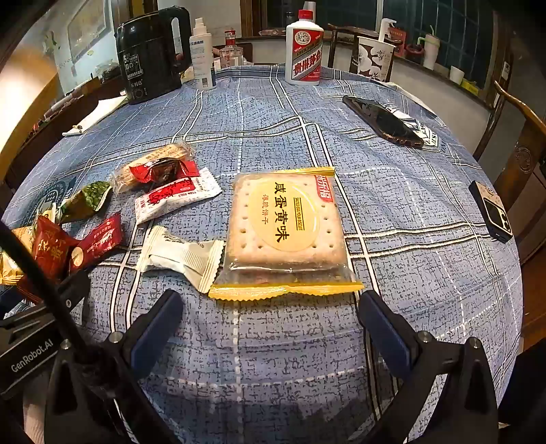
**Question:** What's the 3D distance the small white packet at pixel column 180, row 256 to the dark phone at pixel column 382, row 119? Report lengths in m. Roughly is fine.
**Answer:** Roughly 0.32 m

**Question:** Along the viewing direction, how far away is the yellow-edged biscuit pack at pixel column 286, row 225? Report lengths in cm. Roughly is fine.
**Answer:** Roughly 12 cm

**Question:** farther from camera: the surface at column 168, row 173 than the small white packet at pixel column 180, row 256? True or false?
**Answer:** True

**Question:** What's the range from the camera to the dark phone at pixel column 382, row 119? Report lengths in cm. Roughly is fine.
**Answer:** Roughly 26 cm

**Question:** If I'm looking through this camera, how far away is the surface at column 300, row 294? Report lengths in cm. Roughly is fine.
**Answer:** Roughly 11 cm

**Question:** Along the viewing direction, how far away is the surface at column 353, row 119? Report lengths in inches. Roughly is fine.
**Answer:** Roughly 10 in

